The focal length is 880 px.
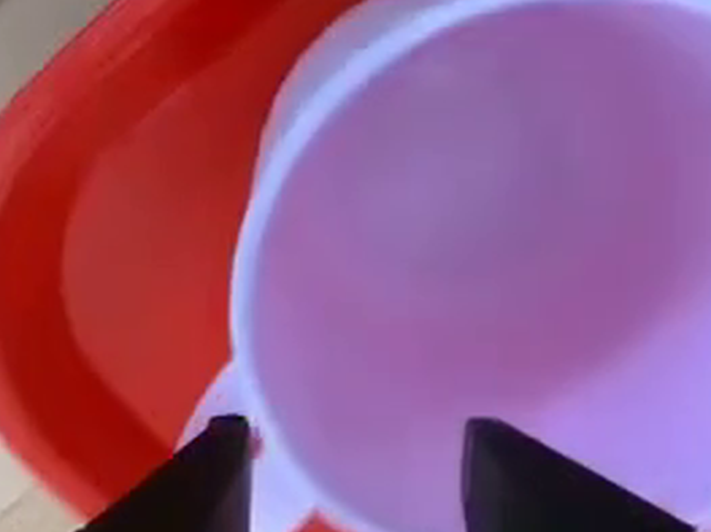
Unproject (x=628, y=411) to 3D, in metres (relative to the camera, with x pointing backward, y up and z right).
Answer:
(-0.166, -0.027, 0.049)

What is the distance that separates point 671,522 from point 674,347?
0.096 metres

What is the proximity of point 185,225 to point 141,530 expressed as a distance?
5.71 inches

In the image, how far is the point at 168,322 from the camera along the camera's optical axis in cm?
21.9

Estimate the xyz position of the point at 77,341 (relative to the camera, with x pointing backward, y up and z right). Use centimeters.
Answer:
(-21.7, -1.9, -7.2)

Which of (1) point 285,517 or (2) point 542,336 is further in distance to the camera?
(2) point 542,336

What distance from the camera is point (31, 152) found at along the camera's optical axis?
18.5 cm

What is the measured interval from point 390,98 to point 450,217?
0.102 ft

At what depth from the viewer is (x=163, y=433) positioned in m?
0.228

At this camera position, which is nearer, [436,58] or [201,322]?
[436,58]

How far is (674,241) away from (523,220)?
3.9 cm

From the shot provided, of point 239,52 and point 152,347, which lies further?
point 152,347

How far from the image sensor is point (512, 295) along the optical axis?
204mm

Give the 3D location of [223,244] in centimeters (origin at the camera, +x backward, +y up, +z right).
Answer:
(-21.4, 0.5, -3.3)

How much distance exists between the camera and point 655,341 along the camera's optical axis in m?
0.171

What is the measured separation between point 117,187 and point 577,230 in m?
0.106

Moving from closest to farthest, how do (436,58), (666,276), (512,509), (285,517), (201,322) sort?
1. (512,509)
2. (285,517)
3. (666,276)
4. (436,58)
5. (201,322)

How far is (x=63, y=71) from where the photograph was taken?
18.0 centimetres

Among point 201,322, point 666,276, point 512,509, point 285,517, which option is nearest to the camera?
point 512,509

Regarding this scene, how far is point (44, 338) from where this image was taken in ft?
0.692

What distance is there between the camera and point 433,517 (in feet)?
0.463

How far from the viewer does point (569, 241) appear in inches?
7.87

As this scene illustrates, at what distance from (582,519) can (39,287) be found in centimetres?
16.4
